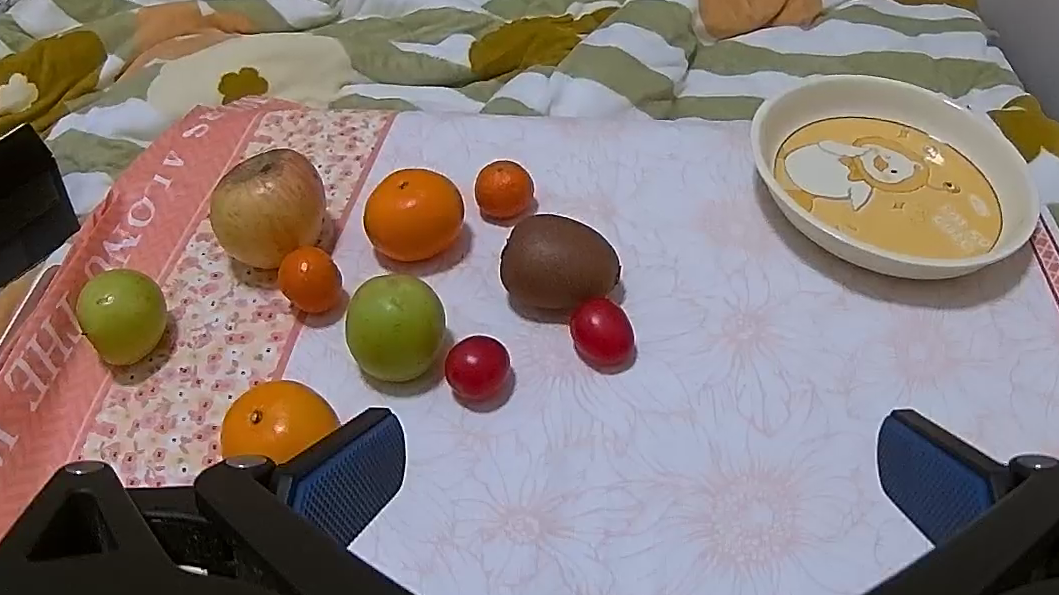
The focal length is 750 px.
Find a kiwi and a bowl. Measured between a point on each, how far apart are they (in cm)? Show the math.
Kiwi: at (555, 262), depth ≈ 38.5 cm
Bowl: at (894, 176), depth ≈ 49.6 cm
Difference across the image ≈ 22.7 cm
Depth difference = 49.6 − 38.5 = 11.1 cm
Total distance = √(difference across the image² + depth difference²) = √(22.7² + 11.1²) = 25.3 cm
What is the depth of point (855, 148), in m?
0.515
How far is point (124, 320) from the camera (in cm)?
33.5
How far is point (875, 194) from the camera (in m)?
0.481
